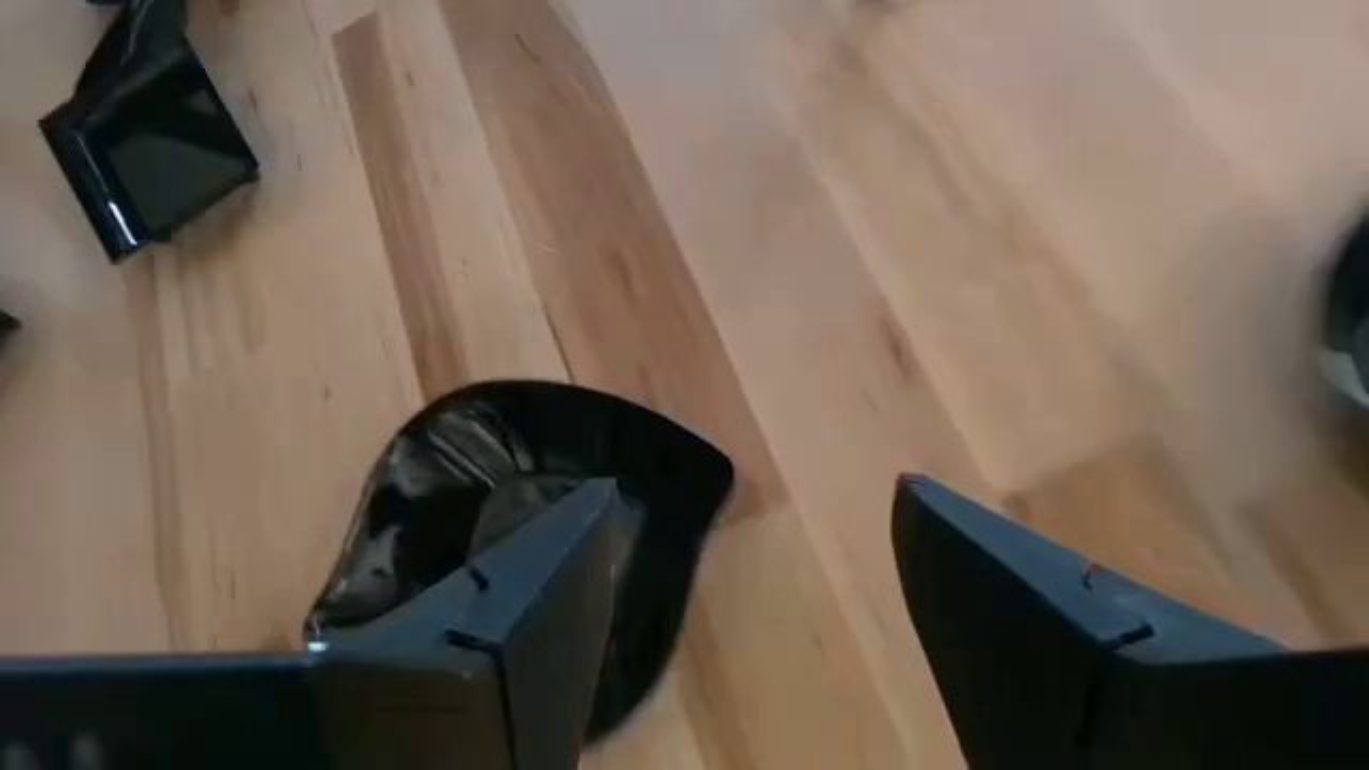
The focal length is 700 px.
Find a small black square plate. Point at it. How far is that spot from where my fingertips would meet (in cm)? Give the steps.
Where the fingertips would meet: pixel (766, 505), depth ≈ 10.9 cm
Small black square plate: pixel (144, 137), depth ≈ 24.4 cm
Ahead = object depth − fingertip depth = 24.4 − 10.9 = 13.5 cm
Right of the fingertips ≈ -20.7 cm
Down from the fingertips ≈ -10.7 cm
Straight-line distance = √(ahead² + right² + down²) = √(13.5² + (-20.7)² + (-10.7)²) = 26.9 cm
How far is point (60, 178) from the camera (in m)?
0.272
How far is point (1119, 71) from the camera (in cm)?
18.5
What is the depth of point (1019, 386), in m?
0.169
